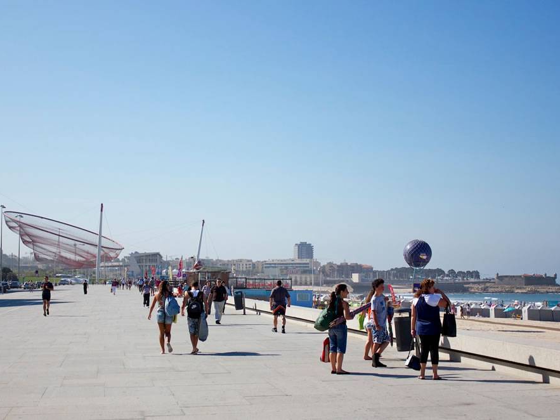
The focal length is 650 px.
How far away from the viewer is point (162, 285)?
42.9 ft

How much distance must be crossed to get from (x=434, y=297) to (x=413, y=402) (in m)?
2.00

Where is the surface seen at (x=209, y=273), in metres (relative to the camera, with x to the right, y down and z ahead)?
(-6.60, 5.98, 61.22)

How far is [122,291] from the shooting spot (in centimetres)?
7070

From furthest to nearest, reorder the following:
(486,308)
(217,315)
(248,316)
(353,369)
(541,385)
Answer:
(486,308), (248,316), (217,315), (353,369), (541,385)

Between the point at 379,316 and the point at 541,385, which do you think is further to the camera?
the point at 379,316

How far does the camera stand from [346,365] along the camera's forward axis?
11.2 meters

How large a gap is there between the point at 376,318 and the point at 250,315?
16.7 m

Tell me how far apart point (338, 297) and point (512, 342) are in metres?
2.89

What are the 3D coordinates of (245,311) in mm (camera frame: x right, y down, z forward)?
(-1569, 4672, 29916)

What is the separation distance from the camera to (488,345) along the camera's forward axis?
10.7 m

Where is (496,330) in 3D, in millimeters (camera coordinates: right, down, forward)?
(11610, 6490, 34722)

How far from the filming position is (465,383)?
936 centimetres

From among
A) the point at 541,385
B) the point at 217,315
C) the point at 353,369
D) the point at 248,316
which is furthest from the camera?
the point at 248,316

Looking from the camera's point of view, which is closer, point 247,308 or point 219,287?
point 219,287

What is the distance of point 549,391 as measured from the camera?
28.4 feet

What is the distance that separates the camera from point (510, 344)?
10134 mm

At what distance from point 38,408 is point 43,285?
21498mm

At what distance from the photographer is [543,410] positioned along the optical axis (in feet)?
24.1

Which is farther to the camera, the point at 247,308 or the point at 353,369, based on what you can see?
the point at 247,308

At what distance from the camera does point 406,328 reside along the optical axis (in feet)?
39.3

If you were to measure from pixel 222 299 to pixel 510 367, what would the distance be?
1300cm

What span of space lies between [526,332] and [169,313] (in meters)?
24.9
